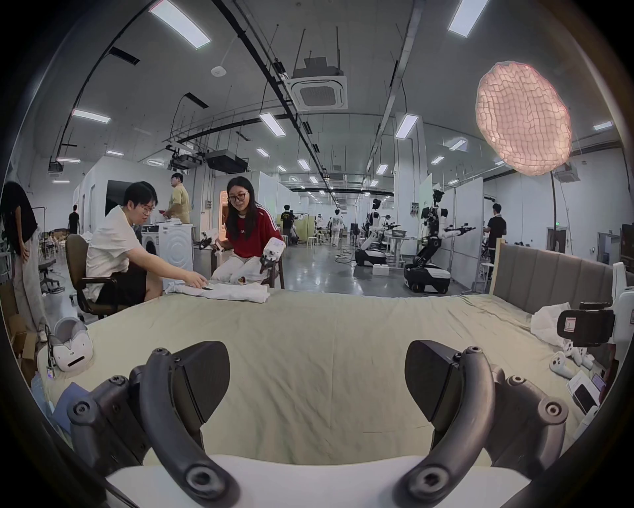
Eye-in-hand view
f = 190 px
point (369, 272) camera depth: 3.58 meters
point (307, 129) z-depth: 6.00 meters
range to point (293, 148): 6.81 meters
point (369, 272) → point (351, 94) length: 5.00 meters
